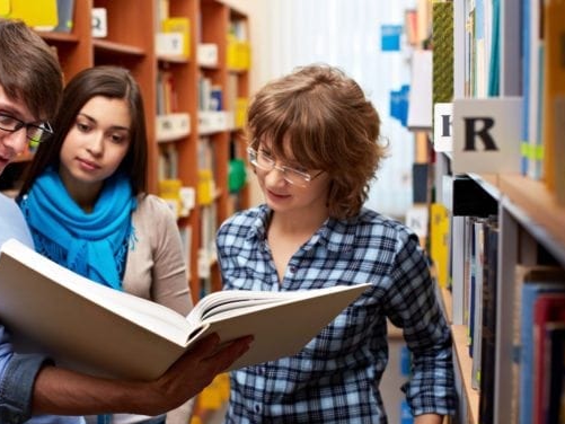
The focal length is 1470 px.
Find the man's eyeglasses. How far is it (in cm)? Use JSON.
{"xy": [15, 122], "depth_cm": 219.6}
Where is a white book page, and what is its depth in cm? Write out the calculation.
Position in the image: (105, 296)
Opposite edges: (3, 246), (186, 334)
Span in the image = √((186 − 3)² + (334 − 246)²) = 203 px
True span ≈ 27.4 cm
Distance from the camera = focal length × true span / span in the image = 1470 × 27.4 / 203 = 198.4 cm
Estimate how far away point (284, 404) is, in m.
2.364
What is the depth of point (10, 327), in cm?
205.9
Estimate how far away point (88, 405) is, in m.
2.020
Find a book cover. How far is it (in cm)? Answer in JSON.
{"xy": [142, 320], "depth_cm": 190.7}
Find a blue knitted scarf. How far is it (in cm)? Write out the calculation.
Position in the image: (82, 228)
Opposite edges: (28, 192), (125, 255)
Span in the image = √((125 − 28)² + (255 − 192)²) = 116 px
True span ≈ 20.9 cm
Distance from the camera = focal length × true span / span in the image = 1470 × 20.9 / 116 = 264.9 cm
